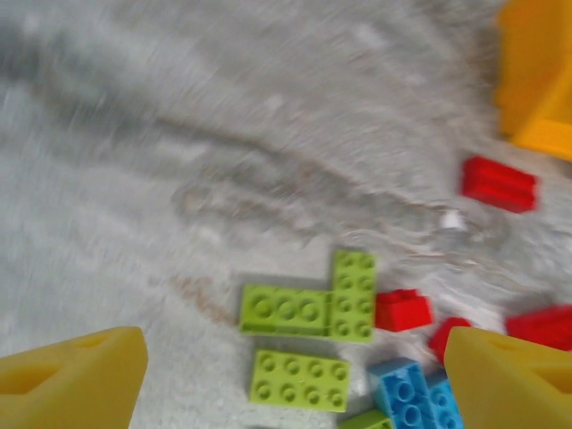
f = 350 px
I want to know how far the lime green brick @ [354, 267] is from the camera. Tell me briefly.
About 25.7cm.
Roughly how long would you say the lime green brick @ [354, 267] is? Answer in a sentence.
I'd guess 6.2cm.
